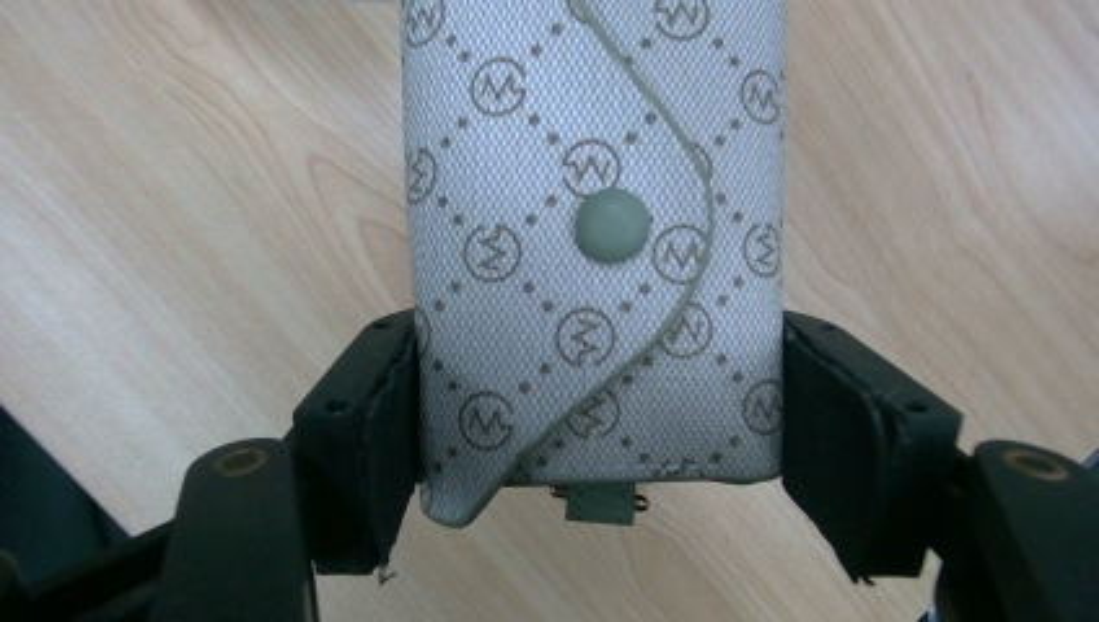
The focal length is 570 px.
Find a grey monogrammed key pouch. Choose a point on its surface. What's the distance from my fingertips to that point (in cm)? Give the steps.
Where the fingertips would meet: at (593, 343), depth ≈ 11.2 cm
Grey monogrammed key pouch: at (592, 107), depth ≈ 7.8 cm
Ahead = object depth − fingertip depth = 7.8 − 11.2 = -3.4 cm
Right of the fingertips ≈ -0.3 cm
Down from the fingertips ≈ -3.5 cm
Distance = √(ahead² + right² + down²) = √((-3.4)² + (-0.3)² + (-3.5)²) = 4.9 cm
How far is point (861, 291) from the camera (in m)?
0.224
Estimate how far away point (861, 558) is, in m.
0.071
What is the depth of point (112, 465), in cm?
19.5
